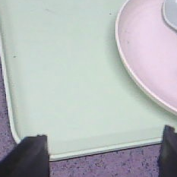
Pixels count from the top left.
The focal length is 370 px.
Q: Which would the camera see as farther away: point column 25, row 90 or point column 53, row 6?
A: point column 53, row 6
Q: Give the depth of point column 41, row 123 relative to the camera. I need it in cm.
A: approximately 33.9 cm
Q: How far back from the lens is the tray @ column 66, row 51? I need it in cm.
A: approximately 39.2 cm
Q: camera to point column 110, row 51 distance pls
I need it in cm.
A: approximately 40.3 cm
Q: Estimate the distance that separates point column 25, row 90 and the tray @ column 66, row 51. I need it in cm.
A: approximately 6.6 cm
